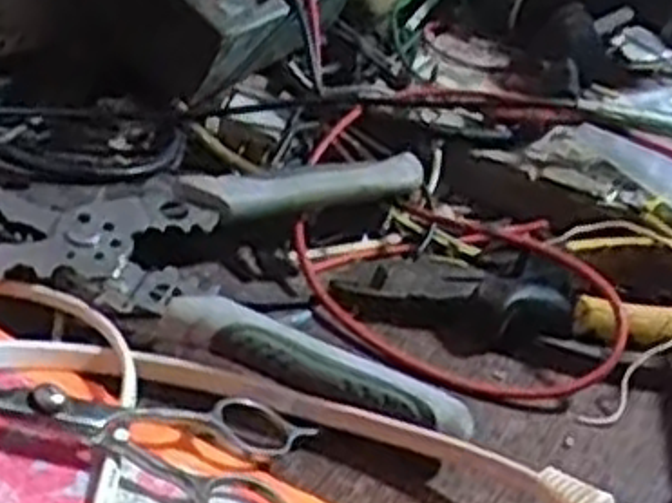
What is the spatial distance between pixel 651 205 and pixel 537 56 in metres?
0.120

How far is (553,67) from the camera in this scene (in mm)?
510

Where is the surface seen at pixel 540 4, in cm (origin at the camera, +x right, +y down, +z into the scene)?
(9.7, -11.8, 53.8)

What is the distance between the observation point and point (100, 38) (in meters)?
0.496

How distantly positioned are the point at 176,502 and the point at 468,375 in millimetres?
126

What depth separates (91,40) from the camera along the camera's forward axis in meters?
0.501

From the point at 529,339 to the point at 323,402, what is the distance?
9.7 cm

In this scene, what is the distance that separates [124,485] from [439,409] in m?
0.099

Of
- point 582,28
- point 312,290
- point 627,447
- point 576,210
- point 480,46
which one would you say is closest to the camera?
point 627,447

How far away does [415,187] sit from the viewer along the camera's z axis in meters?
0.437

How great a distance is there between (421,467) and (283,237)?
0.122 metres

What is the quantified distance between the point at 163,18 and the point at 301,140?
80 mm

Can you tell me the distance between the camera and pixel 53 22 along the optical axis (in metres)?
0.508

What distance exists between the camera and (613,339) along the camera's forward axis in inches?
15.42

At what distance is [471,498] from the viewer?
0.331 m

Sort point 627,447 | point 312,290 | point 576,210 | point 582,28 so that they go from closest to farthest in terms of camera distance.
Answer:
point 627,447 → point 312,290 → point 576,210 → point 582,28

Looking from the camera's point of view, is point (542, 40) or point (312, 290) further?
point (542, 40)

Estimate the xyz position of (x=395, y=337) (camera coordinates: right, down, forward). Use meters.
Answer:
(0.021, 0.030, 0.391)

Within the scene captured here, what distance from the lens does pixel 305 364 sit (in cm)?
34.0

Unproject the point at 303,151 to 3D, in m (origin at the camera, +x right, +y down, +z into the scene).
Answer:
(-0.014, -0.044, 0.490)

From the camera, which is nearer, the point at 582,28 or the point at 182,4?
the point at 182,4

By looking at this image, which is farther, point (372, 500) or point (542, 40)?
point (542, 40)

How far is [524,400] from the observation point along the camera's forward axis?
1.220 feet
